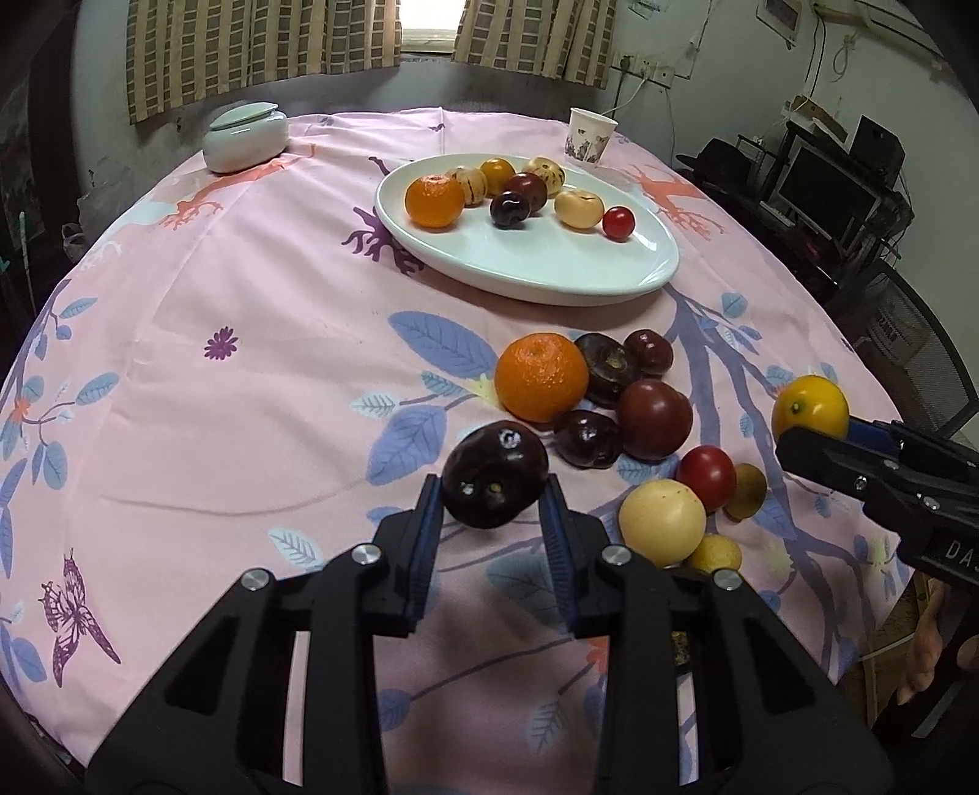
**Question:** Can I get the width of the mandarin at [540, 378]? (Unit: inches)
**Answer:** Roughly 1.8 in.

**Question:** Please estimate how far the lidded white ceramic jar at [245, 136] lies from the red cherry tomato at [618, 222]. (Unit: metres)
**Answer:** It comes to 0.492 m.

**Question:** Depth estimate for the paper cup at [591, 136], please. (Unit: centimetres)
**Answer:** 43.5 cm.

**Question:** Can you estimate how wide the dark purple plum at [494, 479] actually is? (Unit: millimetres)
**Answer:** About 35 mm, judging by the image.

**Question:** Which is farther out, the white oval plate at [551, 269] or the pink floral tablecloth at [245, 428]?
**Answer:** That's the white oval plate.

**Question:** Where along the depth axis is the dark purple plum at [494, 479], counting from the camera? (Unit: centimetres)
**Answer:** Looks like 10.6 cm.

